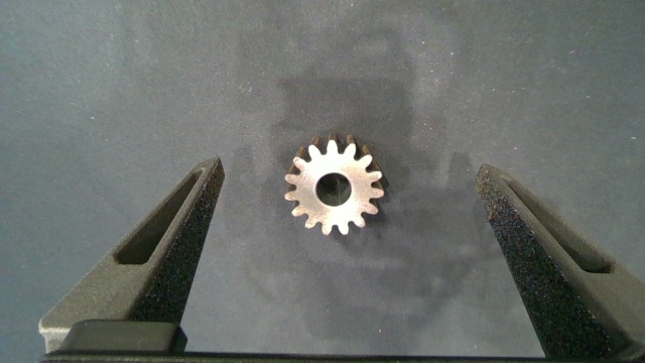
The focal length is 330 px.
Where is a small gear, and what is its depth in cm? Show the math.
Position in the image: (335, 188)
Edge pixels: (290, 184), (380, 184)
Span in the image = 380 - 290 = 90 px
Physical span: about 3.9 cm
Depth = focal length * physical span / span in the image = 330 * 3.9 / 90 = 14.3 cm
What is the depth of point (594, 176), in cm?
15.9
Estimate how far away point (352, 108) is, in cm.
15.4
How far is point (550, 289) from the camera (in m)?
0.081
